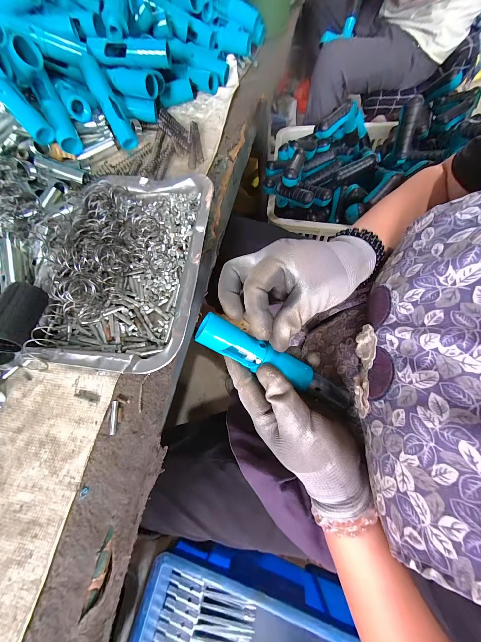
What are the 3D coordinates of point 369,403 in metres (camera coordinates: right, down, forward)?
(0.101, 0.064, 0.178)

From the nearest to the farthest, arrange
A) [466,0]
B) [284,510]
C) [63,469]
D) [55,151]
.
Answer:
1. [63,469]
2. [284,510]
3. [55,151]
4. [466,0]

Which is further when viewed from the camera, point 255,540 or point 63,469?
point 255,540

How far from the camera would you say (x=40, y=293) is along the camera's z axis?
0.230 m

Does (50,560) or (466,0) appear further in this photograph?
(466,0)

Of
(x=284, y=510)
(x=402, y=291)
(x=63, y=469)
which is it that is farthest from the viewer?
(x=284, y=510)

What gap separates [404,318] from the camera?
0.166 meters

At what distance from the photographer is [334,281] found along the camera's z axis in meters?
0.193

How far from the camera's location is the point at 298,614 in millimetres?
275

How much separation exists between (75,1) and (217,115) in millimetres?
275

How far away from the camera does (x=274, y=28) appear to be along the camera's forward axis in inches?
24.40

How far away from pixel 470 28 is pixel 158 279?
4.264 ft

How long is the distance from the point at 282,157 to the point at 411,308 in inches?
27.59

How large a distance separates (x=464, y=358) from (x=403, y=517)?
101 mm

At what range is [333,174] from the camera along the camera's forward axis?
594mm

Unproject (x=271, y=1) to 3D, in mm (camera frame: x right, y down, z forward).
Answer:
(73, -752, 536)

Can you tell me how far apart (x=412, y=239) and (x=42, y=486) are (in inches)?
15.14

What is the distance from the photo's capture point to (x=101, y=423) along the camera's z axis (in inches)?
8.47

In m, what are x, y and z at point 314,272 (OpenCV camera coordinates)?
(0.063, -0.041, 0.193)

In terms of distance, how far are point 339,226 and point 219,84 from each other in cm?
38.6

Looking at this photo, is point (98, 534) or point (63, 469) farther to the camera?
point (63, 469)

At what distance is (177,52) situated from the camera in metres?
0.398

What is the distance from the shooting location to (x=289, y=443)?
0.185m
